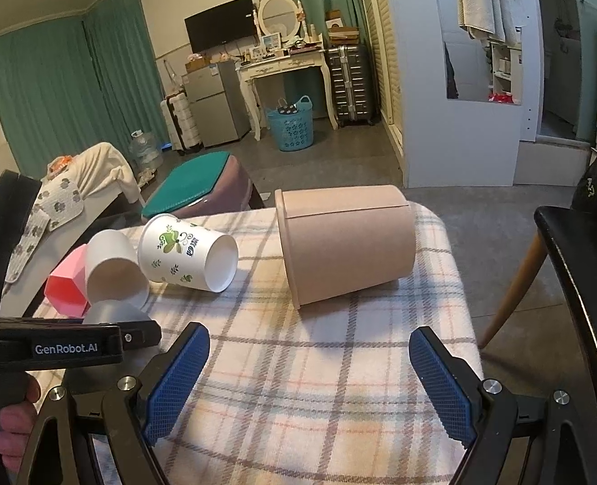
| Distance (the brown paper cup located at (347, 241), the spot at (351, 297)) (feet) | 0.2 |
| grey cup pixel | (115, 311) |
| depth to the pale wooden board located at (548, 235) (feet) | Not in view |
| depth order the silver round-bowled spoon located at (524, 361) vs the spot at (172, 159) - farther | No silver round-bowled spoon in view |
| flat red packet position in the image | Flat red packet not found |
